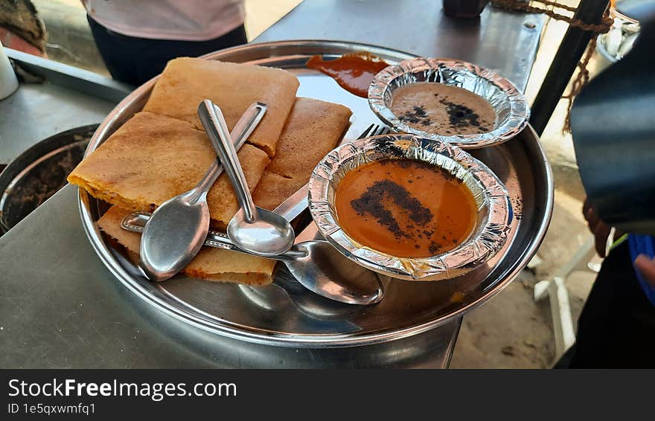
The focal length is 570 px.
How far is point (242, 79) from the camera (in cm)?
44.2
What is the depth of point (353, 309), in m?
0.335
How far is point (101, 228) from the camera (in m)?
0.359
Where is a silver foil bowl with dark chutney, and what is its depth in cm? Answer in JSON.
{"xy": [459, 79], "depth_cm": 47.8}
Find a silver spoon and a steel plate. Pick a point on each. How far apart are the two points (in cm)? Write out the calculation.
Silver spoon: at (304, 259), depth ≈ 33.9 cm
Steel plate: at (298, 305), depth ≈ 33.7 cm
Gap in the image plane ≈ 2.7 cm
Depth gap = 33.9 - 33.7 = 0.2 cm
Total distance = sqrt(gap in the image plane^2 + depth gap^2) = sqrt(2.7^2 + 0.2^2) = 2.7 cm
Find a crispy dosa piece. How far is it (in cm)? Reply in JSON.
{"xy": [161, 166], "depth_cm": 37.6}
